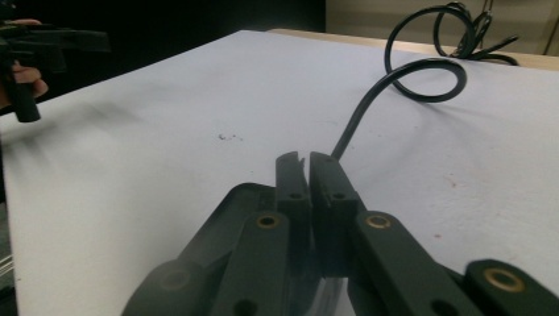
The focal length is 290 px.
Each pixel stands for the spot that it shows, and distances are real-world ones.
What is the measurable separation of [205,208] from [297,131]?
4.88 inches

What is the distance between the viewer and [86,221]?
233 millimetres

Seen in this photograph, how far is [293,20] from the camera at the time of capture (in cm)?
117.2

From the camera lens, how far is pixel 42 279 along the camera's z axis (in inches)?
7.69

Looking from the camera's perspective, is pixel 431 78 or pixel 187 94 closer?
pixel 431 78

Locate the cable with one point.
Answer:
(422, 73)

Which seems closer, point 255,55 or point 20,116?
point 20,116

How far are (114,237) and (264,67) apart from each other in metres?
0.333

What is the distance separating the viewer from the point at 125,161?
0.296m

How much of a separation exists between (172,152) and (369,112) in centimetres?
21.1

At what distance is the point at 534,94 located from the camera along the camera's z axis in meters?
0.288

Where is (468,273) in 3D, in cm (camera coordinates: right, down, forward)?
(3.9, 2.4, 5.8)

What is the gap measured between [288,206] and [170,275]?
1.36 inches

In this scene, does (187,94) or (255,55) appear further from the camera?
(255,55)

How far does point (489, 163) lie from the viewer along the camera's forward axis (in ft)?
0.720

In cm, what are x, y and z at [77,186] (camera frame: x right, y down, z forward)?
(-19.4, 2.8, 27.4)

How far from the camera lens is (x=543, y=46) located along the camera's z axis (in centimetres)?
117.4

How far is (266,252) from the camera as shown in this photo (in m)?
0.062
